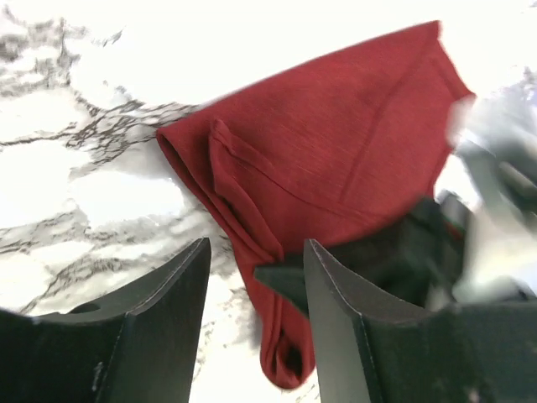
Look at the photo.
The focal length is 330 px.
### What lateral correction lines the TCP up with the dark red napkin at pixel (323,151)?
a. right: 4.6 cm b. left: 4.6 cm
a. right: 4.6 cm

